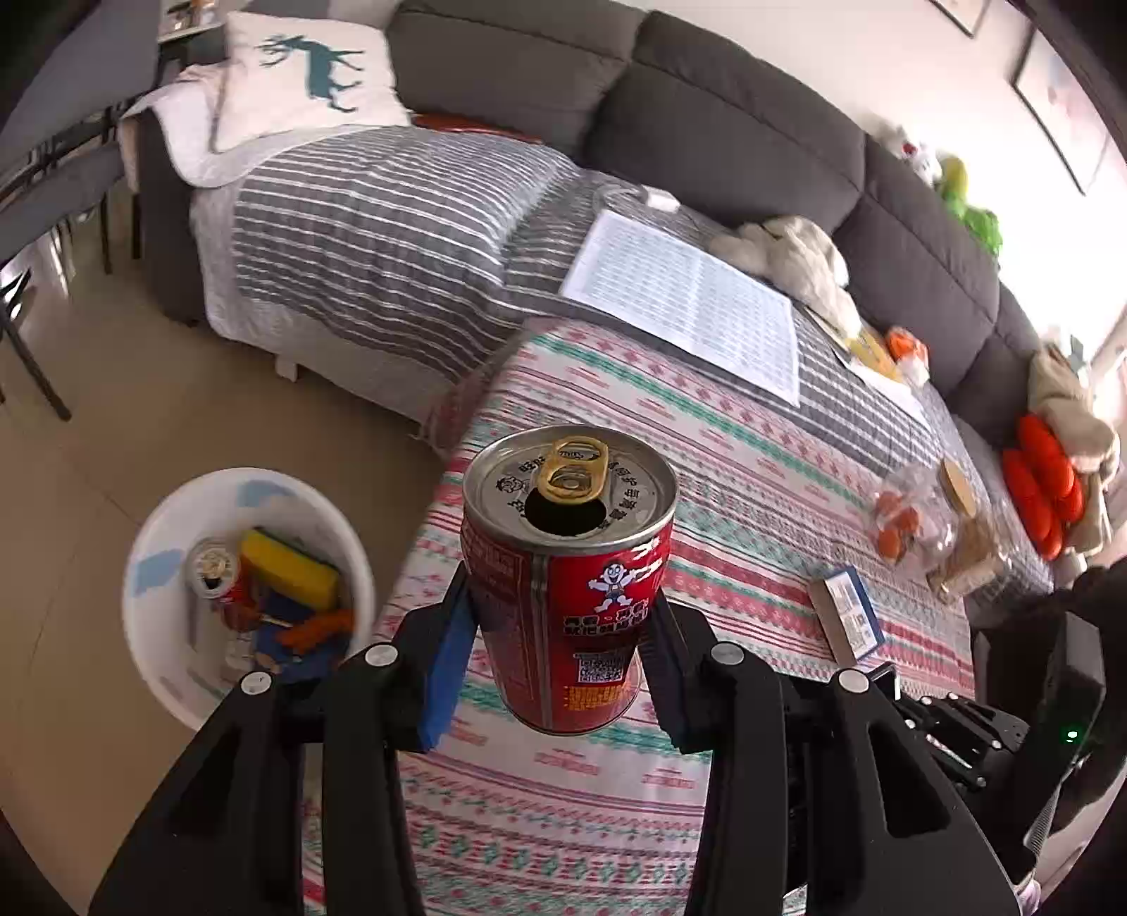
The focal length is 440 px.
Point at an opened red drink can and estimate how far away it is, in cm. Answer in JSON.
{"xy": [571, 578], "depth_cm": 8.7}
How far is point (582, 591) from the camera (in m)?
0.09
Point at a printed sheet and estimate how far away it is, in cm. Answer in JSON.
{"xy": [691, 304], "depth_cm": 45.8}
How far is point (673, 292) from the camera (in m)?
0.46
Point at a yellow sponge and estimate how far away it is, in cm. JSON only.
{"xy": [289, 571], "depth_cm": 29.4}
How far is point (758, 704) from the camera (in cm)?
6.2
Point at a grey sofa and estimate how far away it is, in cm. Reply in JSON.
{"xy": [705, 141], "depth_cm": 64.9}
